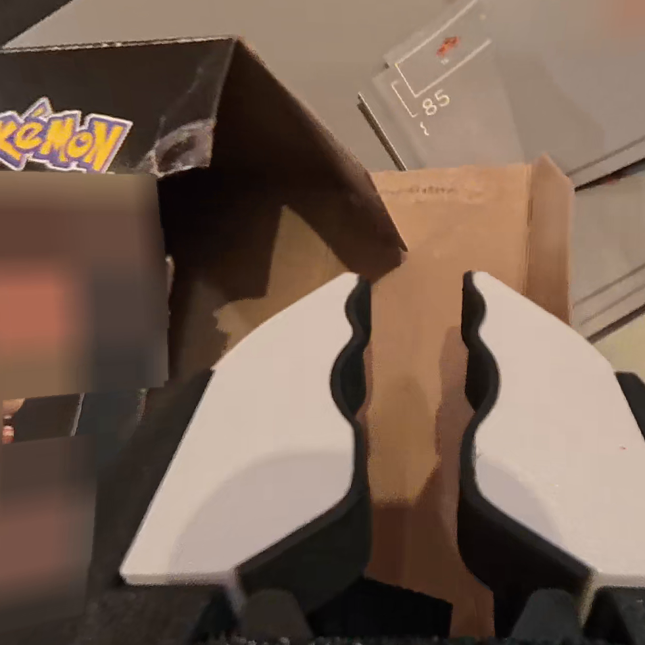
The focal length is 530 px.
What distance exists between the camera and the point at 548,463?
71 millimetres

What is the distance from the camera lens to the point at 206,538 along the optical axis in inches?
2.73

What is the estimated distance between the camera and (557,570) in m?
0.059

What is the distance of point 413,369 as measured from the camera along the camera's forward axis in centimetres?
17.5

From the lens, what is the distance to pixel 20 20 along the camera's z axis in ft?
0.936

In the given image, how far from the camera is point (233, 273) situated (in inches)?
8.35

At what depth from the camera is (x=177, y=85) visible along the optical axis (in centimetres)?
14.1
